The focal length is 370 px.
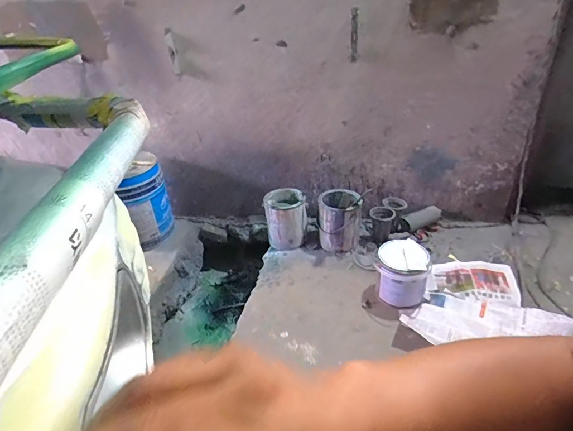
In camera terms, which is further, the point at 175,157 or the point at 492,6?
the point at 175,157

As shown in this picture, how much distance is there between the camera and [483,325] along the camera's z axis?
104.3 centimetres

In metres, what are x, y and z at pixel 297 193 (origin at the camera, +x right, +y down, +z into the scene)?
(0.046, -0.090, 1.510)

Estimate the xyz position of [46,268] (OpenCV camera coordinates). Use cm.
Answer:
(-13.1, 2.9, 20.2)

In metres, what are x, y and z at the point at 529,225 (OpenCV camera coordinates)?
(0.993, 0.042, 1.510)

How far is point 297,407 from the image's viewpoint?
0.494ft

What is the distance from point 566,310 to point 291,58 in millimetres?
1221

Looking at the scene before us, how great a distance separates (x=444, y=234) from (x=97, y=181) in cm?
143.9

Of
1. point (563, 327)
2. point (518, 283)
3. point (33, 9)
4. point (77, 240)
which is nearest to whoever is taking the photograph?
point (77, 240)

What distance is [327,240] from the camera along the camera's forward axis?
1.441 meters

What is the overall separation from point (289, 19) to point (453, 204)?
0.952 m

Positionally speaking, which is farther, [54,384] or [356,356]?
[356,356]

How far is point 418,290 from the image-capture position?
44.63 inches

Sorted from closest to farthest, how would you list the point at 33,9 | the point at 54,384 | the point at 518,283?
the point at 54,384 → the point at 518,283 → the point at 33,9

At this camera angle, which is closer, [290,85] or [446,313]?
[446,313]

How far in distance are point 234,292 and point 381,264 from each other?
0.698 meters

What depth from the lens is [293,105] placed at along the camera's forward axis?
4.694ft

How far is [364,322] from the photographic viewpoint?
1.125 m

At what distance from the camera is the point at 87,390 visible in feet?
0.727

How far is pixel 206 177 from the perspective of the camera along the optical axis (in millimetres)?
1668

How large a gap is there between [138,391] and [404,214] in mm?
1430

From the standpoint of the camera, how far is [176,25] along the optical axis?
1.328 metres

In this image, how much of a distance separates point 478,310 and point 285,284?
23.83 inches
